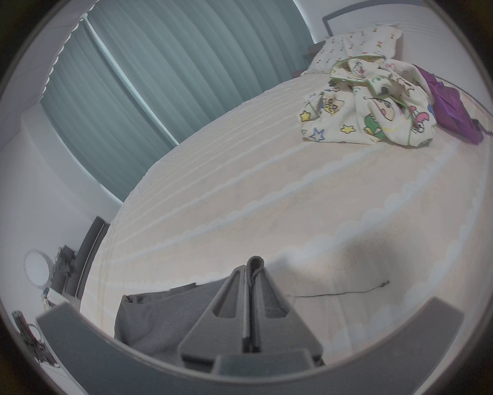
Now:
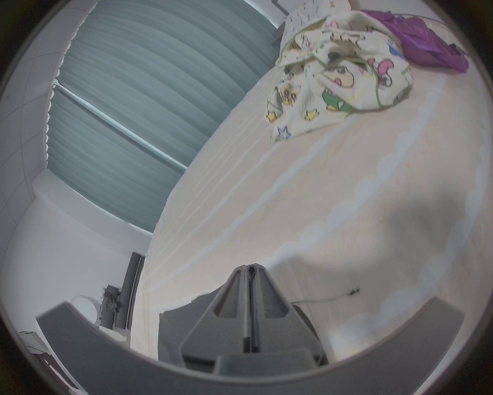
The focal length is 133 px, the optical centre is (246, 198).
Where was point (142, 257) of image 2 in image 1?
[106, 224]
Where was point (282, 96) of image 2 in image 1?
[325, 102]
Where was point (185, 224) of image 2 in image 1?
[170, 197]
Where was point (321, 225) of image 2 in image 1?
[355, 224]
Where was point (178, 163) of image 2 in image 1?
[171, 136]
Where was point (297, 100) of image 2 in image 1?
[339, 111]
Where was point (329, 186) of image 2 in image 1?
[362, 193]
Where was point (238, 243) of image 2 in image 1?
[252, 229]
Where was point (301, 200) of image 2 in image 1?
[335, 199]
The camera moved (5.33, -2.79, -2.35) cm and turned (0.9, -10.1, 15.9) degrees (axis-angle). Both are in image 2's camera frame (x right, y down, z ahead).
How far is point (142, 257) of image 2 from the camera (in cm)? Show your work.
Same point in image 1: (106, 224)
Lens distortion: too large to triangulate
Depth by eye ≈ 173.2 cm
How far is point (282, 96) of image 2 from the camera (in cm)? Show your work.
Same point in image 1: (325, 102)
Lens distortion: too large to triangulate
Depth by eye ≈ 17.6 cm
